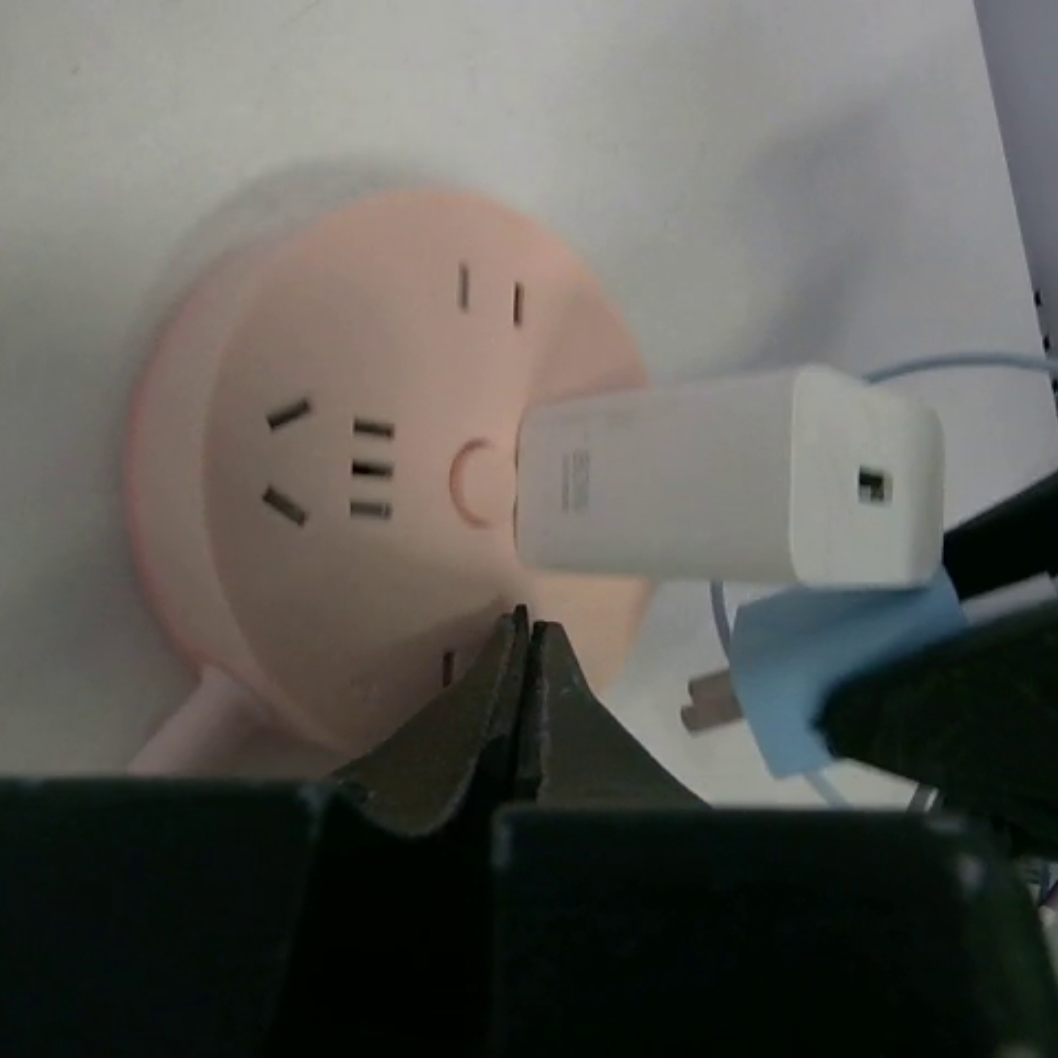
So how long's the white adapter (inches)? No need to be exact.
3 in
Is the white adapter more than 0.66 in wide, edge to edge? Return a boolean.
true
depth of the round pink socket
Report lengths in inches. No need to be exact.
5 in
